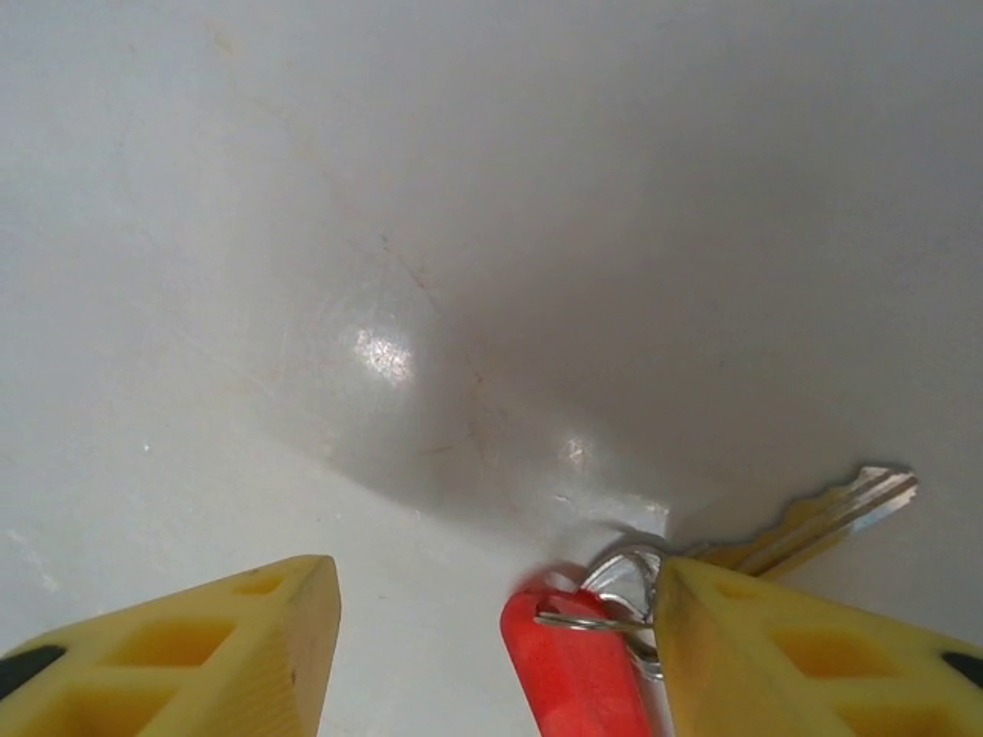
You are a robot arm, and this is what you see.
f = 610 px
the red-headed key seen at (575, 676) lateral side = right
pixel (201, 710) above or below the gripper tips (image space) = below
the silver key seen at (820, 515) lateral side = right
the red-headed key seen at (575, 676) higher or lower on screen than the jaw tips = lower
